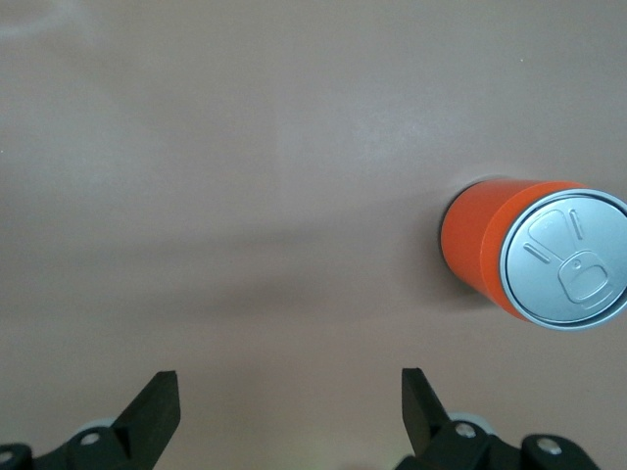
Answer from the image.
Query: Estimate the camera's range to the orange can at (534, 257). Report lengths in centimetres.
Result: Maybe 42.3 centimetres.
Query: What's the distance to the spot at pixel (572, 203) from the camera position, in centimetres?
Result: I'd say 41.1 centimetres.
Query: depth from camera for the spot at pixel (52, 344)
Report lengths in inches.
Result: It's 26.9 inches away.
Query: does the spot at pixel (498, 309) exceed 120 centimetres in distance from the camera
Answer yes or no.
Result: no
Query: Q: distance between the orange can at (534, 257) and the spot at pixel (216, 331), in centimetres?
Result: The distance is about 50.9 centimetres.
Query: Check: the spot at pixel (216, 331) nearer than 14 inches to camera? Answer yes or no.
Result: no
